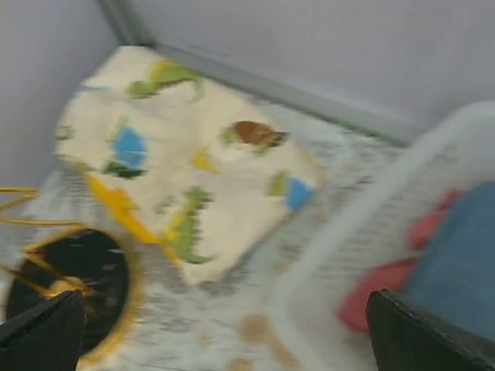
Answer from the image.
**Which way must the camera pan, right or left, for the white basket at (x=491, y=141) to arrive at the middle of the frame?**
Right

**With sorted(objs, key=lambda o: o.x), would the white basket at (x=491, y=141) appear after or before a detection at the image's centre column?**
After

